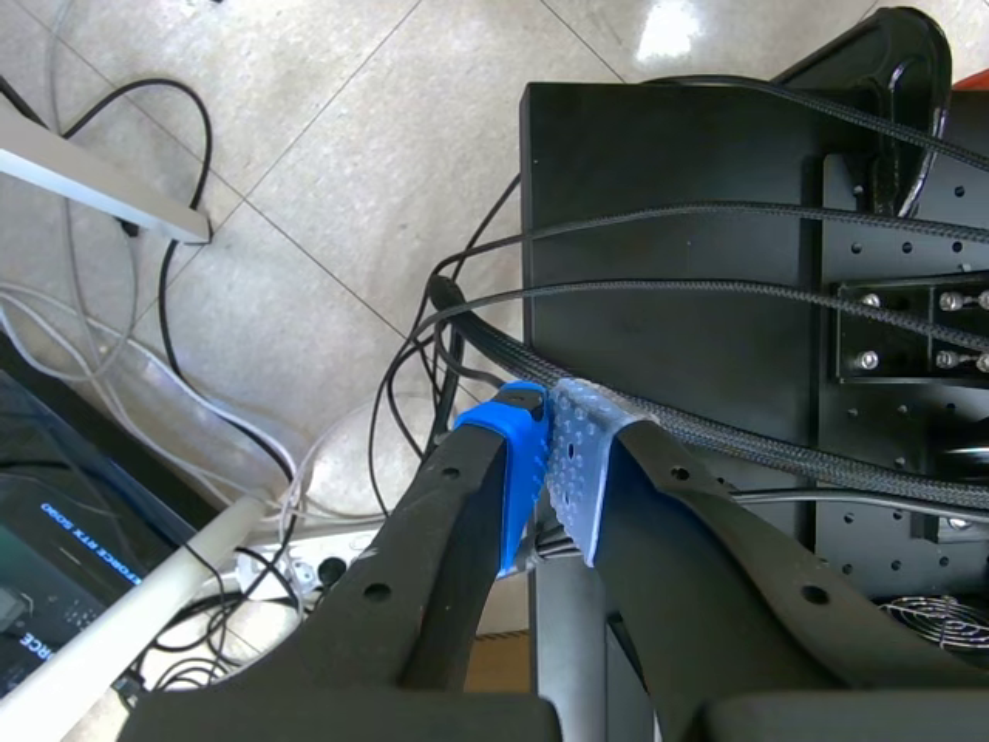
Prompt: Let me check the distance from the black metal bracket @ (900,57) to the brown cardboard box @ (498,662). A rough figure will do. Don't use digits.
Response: seventy-five centimetres

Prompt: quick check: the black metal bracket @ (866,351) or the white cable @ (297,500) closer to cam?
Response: the black metal bracket

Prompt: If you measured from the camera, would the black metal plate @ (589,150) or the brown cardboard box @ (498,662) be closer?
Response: the black metal plate

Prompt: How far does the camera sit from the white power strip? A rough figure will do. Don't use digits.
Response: eighty centimetres

